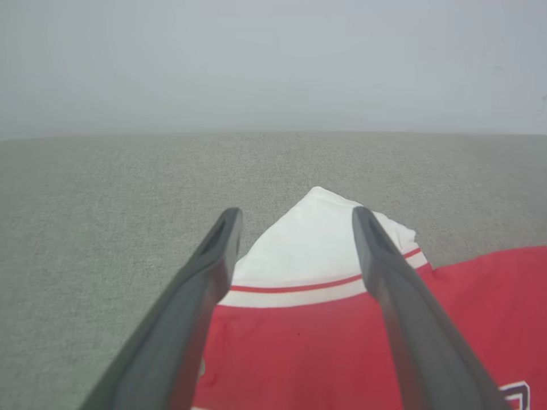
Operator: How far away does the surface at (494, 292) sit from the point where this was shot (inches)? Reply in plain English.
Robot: The surface at (494, 292) lies at roughly 8.6in from the camera.
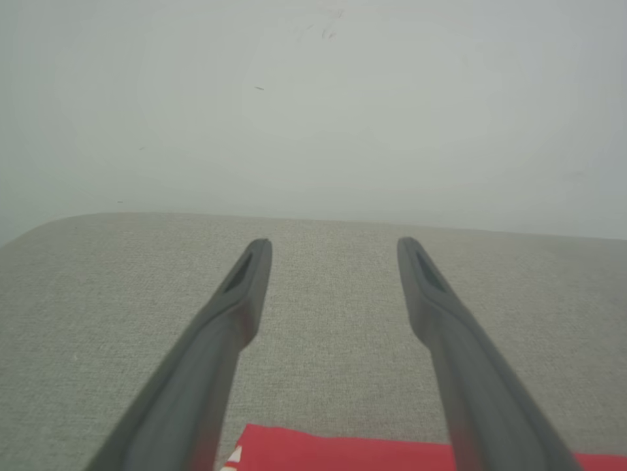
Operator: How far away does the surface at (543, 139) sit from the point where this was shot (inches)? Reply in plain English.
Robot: The surface at (543, 139) lies at roughly 22.4in from the camera.
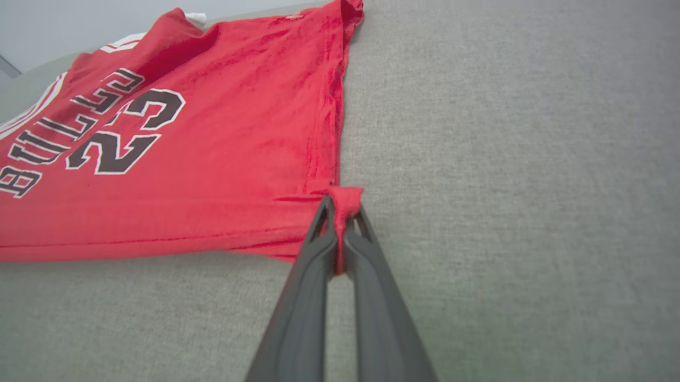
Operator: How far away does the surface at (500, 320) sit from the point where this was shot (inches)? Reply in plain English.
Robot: The surface at (500, 320) lies at roughly 4.3in from the camera.
